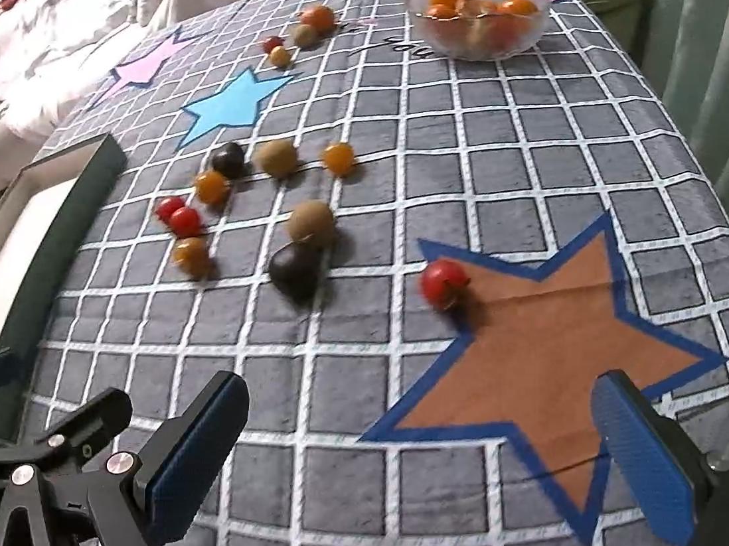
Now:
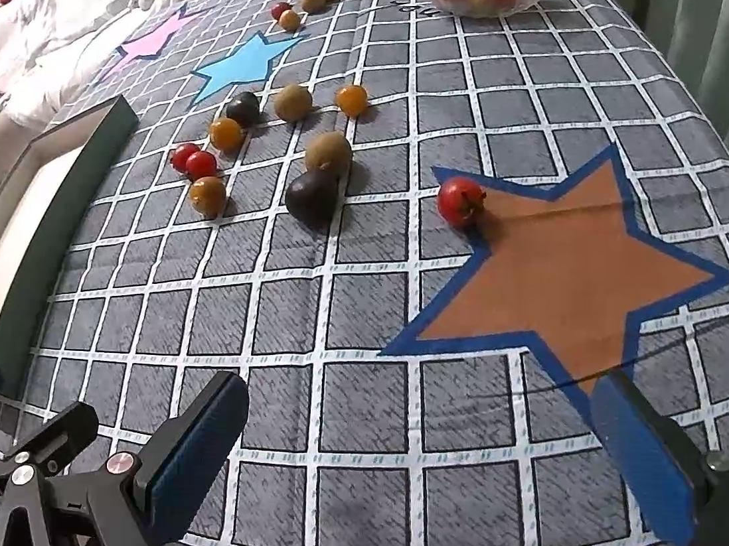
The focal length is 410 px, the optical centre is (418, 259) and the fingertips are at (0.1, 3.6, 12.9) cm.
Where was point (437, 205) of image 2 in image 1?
[421, 286]
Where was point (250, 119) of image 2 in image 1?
[236, 172]
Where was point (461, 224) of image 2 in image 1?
[443, 309]
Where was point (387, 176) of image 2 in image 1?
[372, 247]
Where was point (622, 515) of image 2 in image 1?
out of view
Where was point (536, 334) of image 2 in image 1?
[515, 424]
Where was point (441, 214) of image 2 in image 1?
[424, 296]
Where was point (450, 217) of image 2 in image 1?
[433, 301]
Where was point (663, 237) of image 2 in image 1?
[652, 318]
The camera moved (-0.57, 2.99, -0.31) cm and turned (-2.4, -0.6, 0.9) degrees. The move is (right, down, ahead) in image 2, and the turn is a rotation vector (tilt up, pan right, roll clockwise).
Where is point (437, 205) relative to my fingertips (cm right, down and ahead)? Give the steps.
In image 1: (421, 286)
Lens distortion: small
With the camera's turn undone = (421, 286) rotated by (2.4, 0.6, -0.9) degrees = (426, 269)
Shift in y = 269 - 205 = 64 px
Pixels from centre = 269 - 259 = 10 px
Depth = (focal length × move down - pixels from centre × move ahead) / shift = (410 × 2.99 - 10 × (-0.31)) / 64 = (1225.9 - (-3.1)) / 64 = 1229 / 64 = 19.2 cm
Right of the camera = (x - centre x) × depth / focal length = (437 - 418) × 19.2 / 410 = 0.9 cm
Down from the camera = (y - centre y) × depth / focal length = (205 - 259) × 19.2 / 410 = -2.5 cm
Offset = (right, down, depth) - fingertips = (0.9, -2.5, 19.2) - (0.1, 3.6, 12.9) = (0.8, -6.1, 6.3) cm
Would the fingertips close on that exact spot? no
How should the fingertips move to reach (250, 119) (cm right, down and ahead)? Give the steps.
In image 1: (236, 172)
Lens distortion: too large to triangulate
Depth ≈ 26.1 cm
Right of the camera ≈ -11.9 cm
Down from the camera ≈ -9.9 cm
Offset = (right, down, depth) - fingertips = (-11.9, -9.9, 26.1) - (0.1, 3.6, 12.9) = (-12.0, -13.5, 13.2) cm
Would the fingertips close on that exact spot? no
